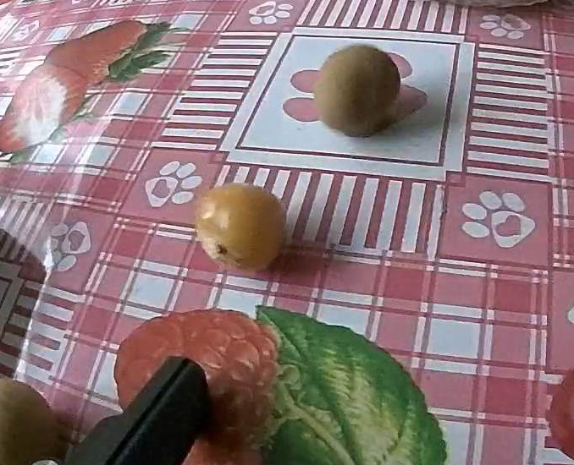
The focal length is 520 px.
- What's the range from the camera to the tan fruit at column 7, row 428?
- Depth: 105 mm.
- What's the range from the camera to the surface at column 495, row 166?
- Depth: 142 mm.
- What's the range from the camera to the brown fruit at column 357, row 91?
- Depth: 145 mm.
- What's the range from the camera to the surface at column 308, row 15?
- Depth: 205 mm.
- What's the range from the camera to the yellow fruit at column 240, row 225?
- Depth: 129 mm.
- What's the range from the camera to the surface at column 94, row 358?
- Depth: 135 mm.
